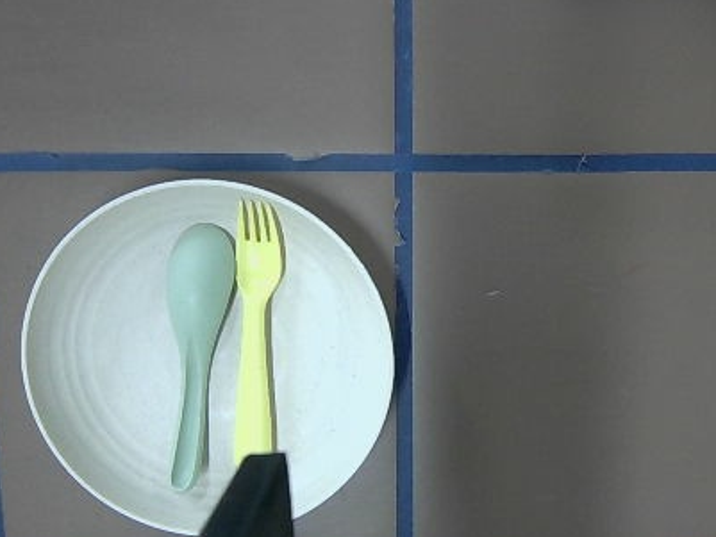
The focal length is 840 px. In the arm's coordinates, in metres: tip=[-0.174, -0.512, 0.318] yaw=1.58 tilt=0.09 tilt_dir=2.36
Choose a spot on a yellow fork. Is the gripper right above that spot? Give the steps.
Yellow fork: at (254, 330)
Where the gripper would land: (476, 262)
Error right in the picture ≈ -0.122 m
Error up in the picture ≈ -0.034 m
Picture right, in the arm's axes = (cos(yaw), sin(yaw)) = (cos(1.58), sin(1.58)) = (-0.009, 1.000)
Picture up, in the arm's axes = (-sin(yaw), cos(yaw)) = (-1.000, -0.009)
Move = error right × picture right + error up × picture up = -0.122 × (-0.009, 1.000) + (-0.034) × (-1.000, -0.009) = (0.035, -0.122) m
Goal = tip + move = (-0.174, -0.512) + (0.035, -0.122) = (-0.139, -0.634) m
Length of the move = √(0.035² + (-0.122)²) = 0.127 m
Lined up (within 0.02 m)? 0.127 ≥ 0.02, so no
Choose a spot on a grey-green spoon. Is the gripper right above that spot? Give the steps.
Grey-green spoon: at (193, 348)
Where the gripper would land: (476, 262)
Error right in the picture ≈ -0.155 m
Error up in the picture ≈ -0.044 m
Picture right, in the arm's axes = (cos(yaw), sin(yaw)) = (cos(1.58), sin(1.58)) = (-0.009, 1.000)
Picture up, in the arm's axes = (-sin(yaw), cos(yaw)) = (-1.000, -0.009)
Move = error right × picture right + error up × picture up = -0.155 × (-0.009, 1.000) + (-0.044) × (-1.000, -0.009) = (0.045, -0.155) m
Goal = tip + move = (-0.174, -0.512) + (0.045, -0.155) = (-0.129, -0.667) m
Length of the move = √(0.045² + (-0.155)²) = 0.161 m
Lined up (within 0.02 m)? 0.161 ≥ 0.02, so no
